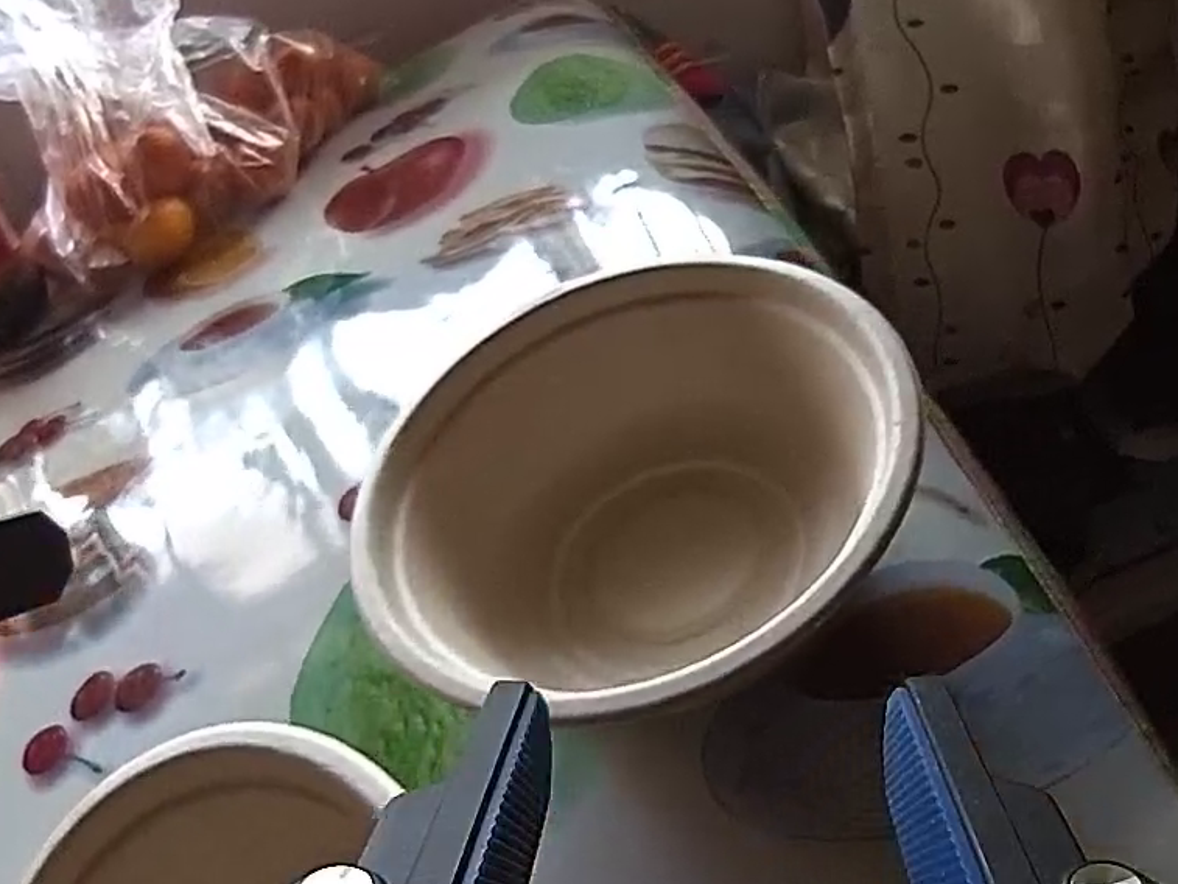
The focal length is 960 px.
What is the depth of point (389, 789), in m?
0.15
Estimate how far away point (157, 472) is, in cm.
32.9
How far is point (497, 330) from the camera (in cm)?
24.6
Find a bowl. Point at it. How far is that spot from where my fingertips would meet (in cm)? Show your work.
Where the fingertips would meet: at (718, 719), depth ≈ 12.9 cm
Bowl: at (646, 484), depth ≈ 25.7 cm
Ahead = object depth - fingertip depth = 25.7 - 12.9 = 12.8 cm
Right of the fingertips ≈ -1.8 cm
Down from the fingertips ≈ -2.9 cm
Distance = √(ahead² + right² + down²) = √(12.8² + (-1.8)² + (-2.9)²) = 13.2 cm
